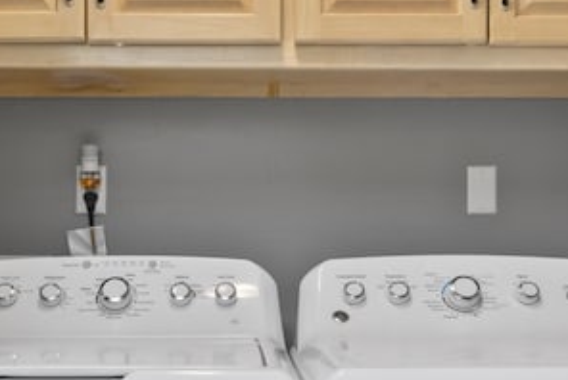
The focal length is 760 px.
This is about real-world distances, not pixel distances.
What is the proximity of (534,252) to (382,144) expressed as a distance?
16.4 inches

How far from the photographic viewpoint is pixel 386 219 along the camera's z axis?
5.58 feet

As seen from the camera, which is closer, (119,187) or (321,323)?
(321,323)

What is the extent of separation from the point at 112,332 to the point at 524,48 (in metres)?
0.89

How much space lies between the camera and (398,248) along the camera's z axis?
170cm

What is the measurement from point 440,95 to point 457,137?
113 mm

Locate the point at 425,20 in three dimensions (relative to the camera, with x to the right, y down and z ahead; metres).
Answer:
(0.24, -0.30, 1.35)

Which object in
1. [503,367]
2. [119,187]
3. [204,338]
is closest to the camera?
[503,367]

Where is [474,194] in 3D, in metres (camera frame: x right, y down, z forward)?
(0.42, 0.01, 1.70)

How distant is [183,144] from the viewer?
1.68 m

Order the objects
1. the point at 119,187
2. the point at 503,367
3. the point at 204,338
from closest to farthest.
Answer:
the point at 503,367
the point at 204,338
the point at 119,187

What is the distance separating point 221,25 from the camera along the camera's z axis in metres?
1.33

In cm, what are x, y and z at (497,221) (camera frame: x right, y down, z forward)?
(48, 7, 172)

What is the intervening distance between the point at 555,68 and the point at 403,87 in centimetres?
31

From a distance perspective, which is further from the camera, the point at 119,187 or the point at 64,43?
the point at 119,187

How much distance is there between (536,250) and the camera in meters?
1.72

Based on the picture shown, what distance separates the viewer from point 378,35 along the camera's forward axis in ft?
4.42

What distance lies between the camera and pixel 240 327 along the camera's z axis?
1354 millimetres

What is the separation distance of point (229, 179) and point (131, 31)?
1.55ft

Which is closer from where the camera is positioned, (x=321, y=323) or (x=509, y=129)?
(x=321, y=323)

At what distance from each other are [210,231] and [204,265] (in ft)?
0.89

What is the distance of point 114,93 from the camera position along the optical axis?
1627 mm

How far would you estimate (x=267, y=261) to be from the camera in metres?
1.68
